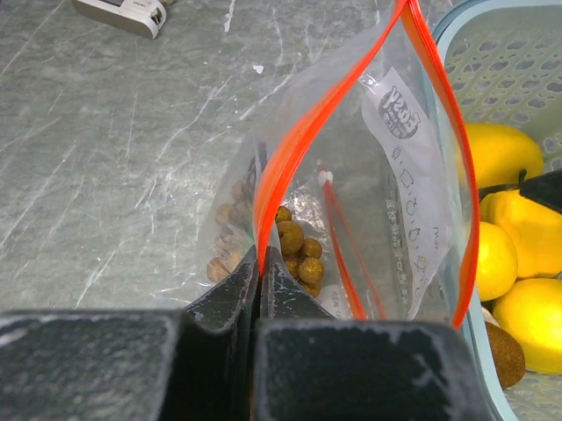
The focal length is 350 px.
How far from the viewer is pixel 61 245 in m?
0.350

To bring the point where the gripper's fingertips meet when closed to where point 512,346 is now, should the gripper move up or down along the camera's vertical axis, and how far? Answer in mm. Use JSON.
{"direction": "down", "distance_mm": 78}

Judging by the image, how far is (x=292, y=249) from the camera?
284mm

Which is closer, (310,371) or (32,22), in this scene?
(310,371)

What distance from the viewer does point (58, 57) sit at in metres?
0.400

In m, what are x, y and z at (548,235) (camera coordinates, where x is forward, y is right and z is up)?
(0.304, 0.240, -0.020)

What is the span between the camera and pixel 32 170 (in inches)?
14.48

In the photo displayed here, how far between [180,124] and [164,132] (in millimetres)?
20

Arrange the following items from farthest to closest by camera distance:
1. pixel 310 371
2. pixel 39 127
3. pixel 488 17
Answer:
1. pixel 39 127
2. pixel 488 17
3. pixel 310 371

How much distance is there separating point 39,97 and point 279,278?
0.423 meters

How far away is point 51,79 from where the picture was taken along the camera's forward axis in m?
0.394

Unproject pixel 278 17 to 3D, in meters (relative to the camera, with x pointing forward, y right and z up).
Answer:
(0.422, -0.002, 0.243)

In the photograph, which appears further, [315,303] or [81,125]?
[81,125]

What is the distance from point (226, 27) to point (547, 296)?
434 millimetres

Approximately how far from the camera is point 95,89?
392mm

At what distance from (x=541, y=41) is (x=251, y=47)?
28.6cm

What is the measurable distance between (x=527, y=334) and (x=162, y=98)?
42.3 cm

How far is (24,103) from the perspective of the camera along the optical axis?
15.19 inches

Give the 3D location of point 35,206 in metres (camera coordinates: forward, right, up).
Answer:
(0.359, -0.258, 0.007)

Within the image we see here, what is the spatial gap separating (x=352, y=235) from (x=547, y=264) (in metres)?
0.175

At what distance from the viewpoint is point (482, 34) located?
0.798ft

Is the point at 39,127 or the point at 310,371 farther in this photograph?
the point at 39,127

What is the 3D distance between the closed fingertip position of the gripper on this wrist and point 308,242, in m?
0.147

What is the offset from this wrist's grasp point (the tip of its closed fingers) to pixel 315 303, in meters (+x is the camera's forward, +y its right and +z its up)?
(-0.063, 0.008, -0.004)

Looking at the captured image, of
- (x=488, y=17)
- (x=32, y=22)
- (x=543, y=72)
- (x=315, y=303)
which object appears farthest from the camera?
(x=32, y=22)

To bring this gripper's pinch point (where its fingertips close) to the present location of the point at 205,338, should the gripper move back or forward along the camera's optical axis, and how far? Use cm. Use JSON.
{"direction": "back", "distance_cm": 10.8}

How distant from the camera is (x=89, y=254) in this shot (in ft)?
1.144
